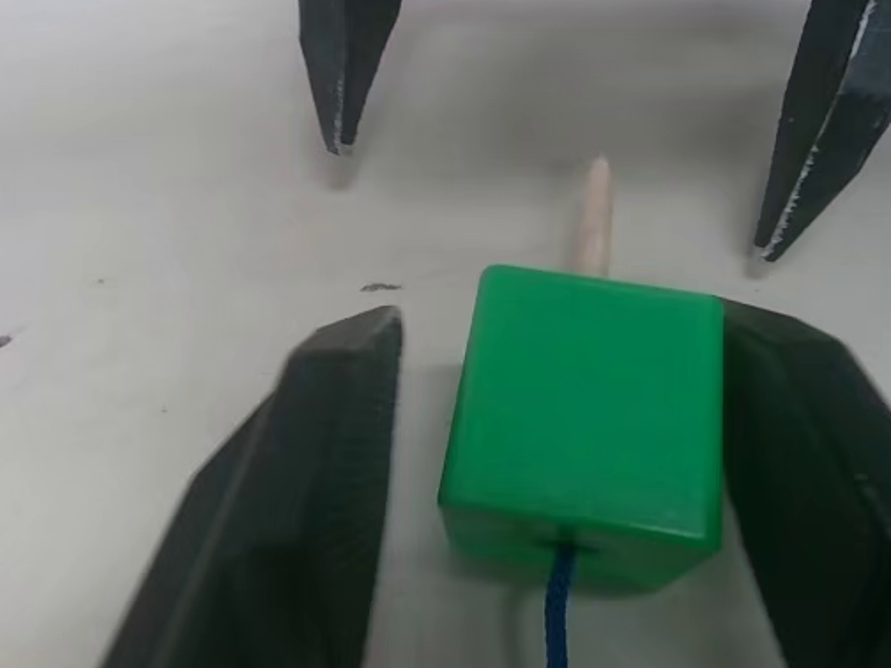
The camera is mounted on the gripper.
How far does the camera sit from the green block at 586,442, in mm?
I'd say 73 millimetres.
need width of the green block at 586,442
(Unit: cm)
Roughly 2.8 centimetres.
